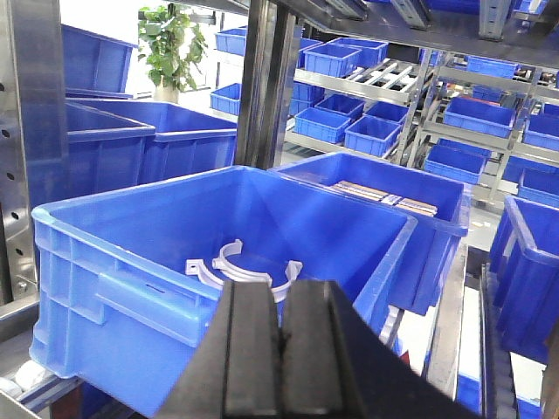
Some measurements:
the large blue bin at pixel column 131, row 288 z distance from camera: 35.1 centimetres
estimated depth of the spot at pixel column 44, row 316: 43.0 centimetres
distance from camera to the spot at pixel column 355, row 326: 9.0 centimetres
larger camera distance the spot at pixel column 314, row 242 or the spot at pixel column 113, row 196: the spot at pixel column 314, row 242
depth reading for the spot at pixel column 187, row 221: 64.1 centimetres
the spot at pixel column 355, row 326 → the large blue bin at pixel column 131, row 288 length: 29.8 centimetres
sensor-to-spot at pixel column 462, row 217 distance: 72.3 centimetres
